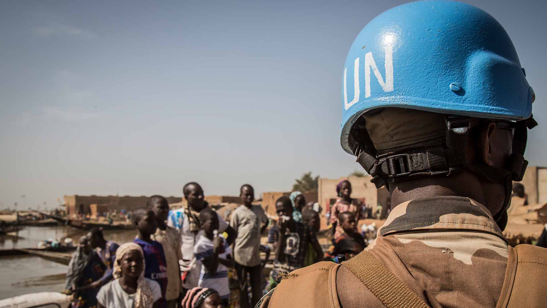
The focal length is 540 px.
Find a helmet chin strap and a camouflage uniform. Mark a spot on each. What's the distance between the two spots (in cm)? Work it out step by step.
Helmet chin strap: at (445, 159), depth: about 80.4 cm
Camouflage uniform: at (432, 255), depth: about 76.2 cm
Offset across the image: about 13.8 cm
Depth offset = 80.4 - 76.2 = 4.2 cm
Total distance = sqrt(offset across the image^2 + depth offset^2) = sqrt(13.8^2 + 4.2^2) = 14.4 cm
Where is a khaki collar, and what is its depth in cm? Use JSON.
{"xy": [440, 216], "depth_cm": 78.6}
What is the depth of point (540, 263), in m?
0.747
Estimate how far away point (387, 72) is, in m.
0.839
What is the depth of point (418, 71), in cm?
82.9
